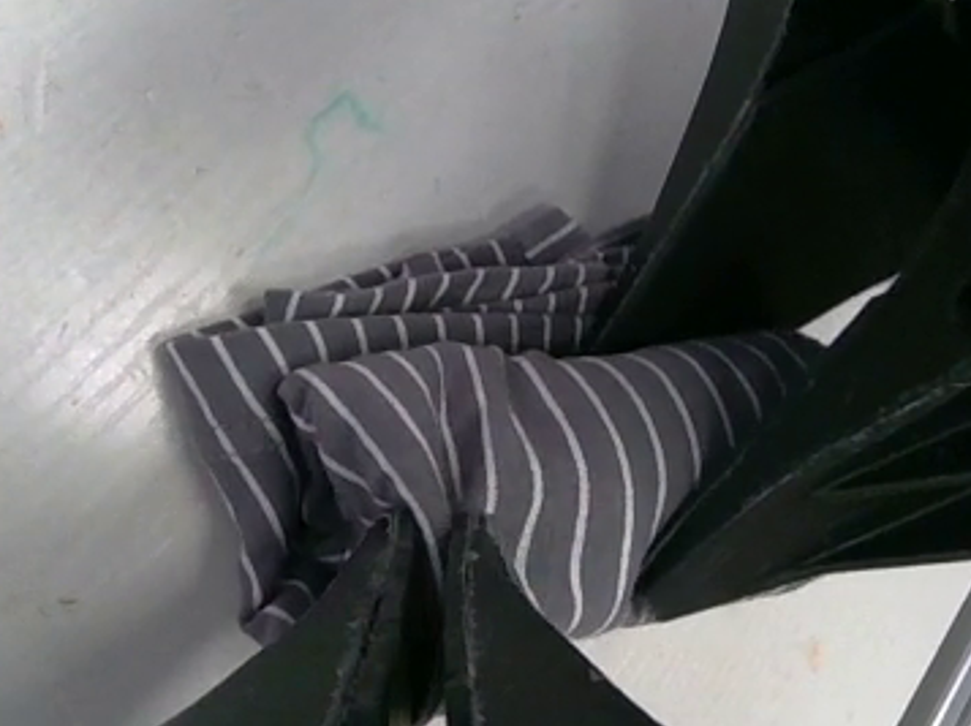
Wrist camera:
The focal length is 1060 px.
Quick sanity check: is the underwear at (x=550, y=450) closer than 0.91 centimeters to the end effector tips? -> no
